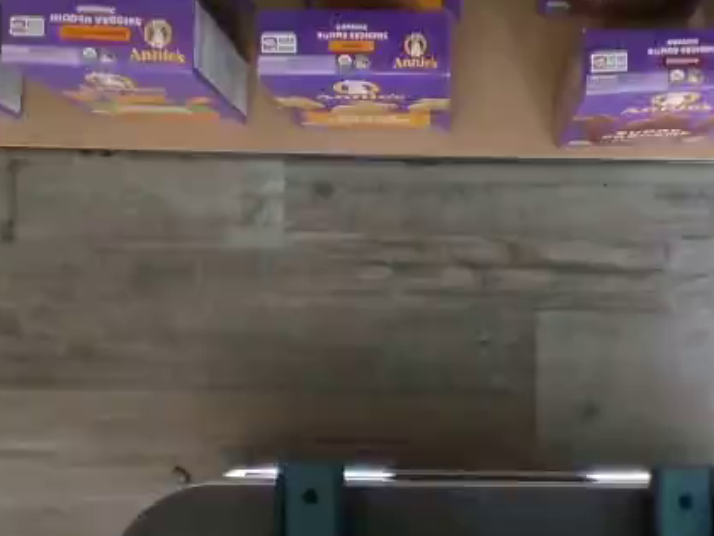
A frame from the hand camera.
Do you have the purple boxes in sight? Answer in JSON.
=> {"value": true}
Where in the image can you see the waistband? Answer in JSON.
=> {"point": null}
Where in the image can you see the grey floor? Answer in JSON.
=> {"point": [376, 313]}
